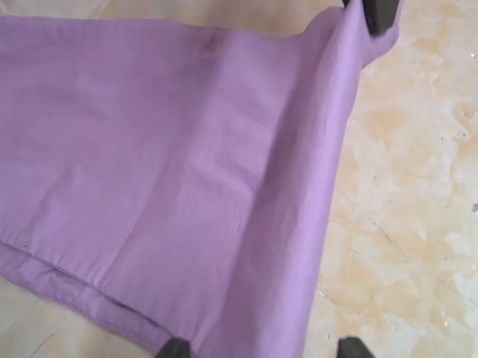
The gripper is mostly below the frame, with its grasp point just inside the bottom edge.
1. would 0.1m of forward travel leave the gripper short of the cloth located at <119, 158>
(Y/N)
Y
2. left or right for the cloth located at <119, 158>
left
